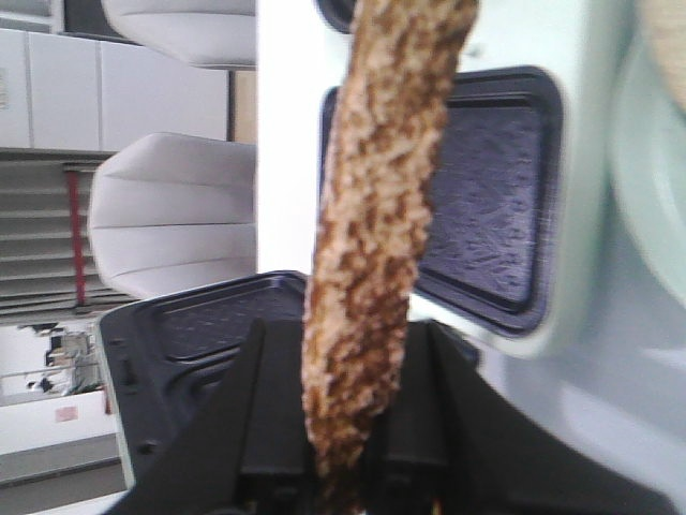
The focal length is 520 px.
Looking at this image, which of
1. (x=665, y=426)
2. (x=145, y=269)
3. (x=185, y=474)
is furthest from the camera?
(x=145, y=269)

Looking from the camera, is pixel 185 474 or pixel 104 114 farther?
pixel 104 114

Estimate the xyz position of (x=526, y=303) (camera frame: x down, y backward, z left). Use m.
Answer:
(0.035, -0.263, -0.091)

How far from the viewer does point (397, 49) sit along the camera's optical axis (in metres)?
0.07

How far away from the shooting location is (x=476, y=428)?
0.253 ft

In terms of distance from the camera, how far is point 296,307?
1.307 feet

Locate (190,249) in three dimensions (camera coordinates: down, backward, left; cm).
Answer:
(4.7, -154.1, 45.0)

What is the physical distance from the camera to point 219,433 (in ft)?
0.25

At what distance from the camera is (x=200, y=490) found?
0.07 m

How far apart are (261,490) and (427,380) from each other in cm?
3.5

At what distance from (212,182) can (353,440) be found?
5.033 ft

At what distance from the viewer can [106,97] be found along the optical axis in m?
2.83

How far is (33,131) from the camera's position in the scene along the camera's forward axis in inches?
106.66

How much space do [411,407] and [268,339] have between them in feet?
0.10

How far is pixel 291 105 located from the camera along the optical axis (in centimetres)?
63.9

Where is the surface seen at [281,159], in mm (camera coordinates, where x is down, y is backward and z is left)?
(-95, -671, 80)

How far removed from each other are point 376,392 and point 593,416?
0.870 ft

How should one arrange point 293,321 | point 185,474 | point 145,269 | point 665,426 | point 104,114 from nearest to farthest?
point 185,474
point 293,321
point 665,426
point 145,269
point 104,114

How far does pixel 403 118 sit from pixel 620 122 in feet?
0.72

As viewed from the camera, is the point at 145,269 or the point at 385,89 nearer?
the point at 385,89

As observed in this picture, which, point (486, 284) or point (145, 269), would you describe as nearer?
point (486, 284)

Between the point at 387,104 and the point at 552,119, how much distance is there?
0.20m

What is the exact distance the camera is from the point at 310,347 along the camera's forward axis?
8.3 cm
